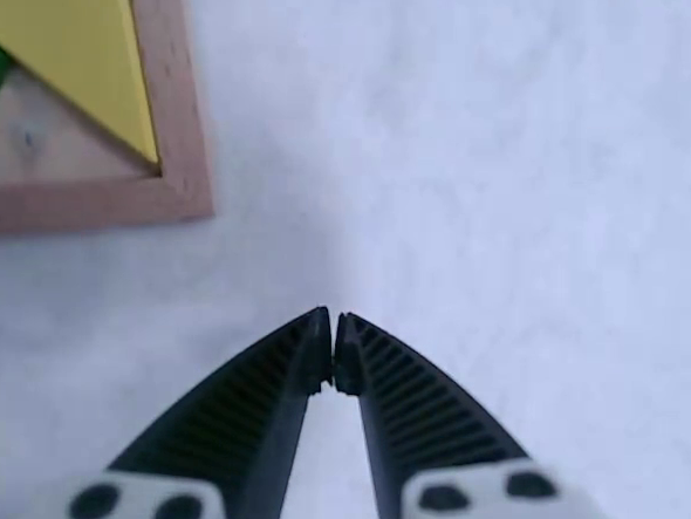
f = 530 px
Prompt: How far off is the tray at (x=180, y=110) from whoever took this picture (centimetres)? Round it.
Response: 11

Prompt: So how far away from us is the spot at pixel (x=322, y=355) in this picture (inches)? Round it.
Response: 5

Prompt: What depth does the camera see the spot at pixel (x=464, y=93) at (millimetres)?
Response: 112

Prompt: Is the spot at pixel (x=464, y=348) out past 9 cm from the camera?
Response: yes

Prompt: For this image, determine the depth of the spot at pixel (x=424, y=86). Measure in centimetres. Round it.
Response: 11

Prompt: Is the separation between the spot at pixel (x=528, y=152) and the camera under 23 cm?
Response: yes

